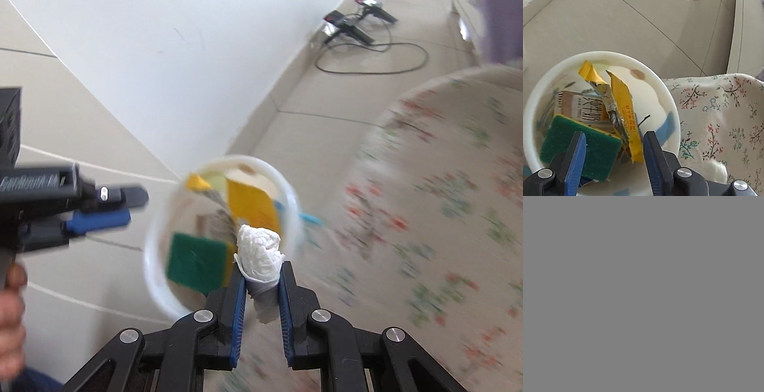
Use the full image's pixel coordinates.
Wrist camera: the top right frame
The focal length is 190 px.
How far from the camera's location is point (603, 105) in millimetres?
227

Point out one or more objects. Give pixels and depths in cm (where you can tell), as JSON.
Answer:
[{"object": "milk carton", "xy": [587, 110], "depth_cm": 21.9}, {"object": "floral cloth", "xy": [739, 127], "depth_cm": 27.9}, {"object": "yellow wrapper", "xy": [624, 109], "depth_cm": 19.8}, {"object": "green sponge", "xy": [590, 152]}]

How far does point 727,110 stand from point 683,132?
0.254 feet

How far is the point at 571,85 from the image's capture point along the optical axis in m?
0.218

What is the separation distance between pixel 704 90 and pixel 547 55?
0.367 meters

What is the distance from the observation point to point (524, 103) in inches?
14.67

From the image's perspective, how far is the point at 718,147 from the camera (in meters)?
0.243

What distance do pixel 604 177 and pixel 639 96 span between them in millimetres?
106

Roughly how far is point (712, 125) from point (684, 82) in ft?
0.356

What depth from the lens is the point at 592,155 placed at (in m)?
0.188

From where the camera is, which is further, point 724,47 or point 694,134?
point 724,47

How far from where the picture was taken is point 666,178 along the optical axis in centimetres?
7.7

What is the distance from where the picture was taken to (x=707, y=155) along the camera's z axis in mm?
229

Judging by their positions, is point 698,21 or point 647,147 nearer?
point 647,147

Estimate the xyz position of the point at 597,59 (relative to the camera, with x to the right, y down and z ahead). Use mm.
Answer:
(-48, -41, 195)

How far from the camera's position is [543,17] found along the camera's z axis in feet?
1.388

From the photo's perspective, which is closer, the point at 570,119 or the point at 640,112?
the point at 570,119

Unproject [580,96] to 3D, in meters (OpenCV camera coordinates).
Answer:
(-0.074, -0.001, 0.217)
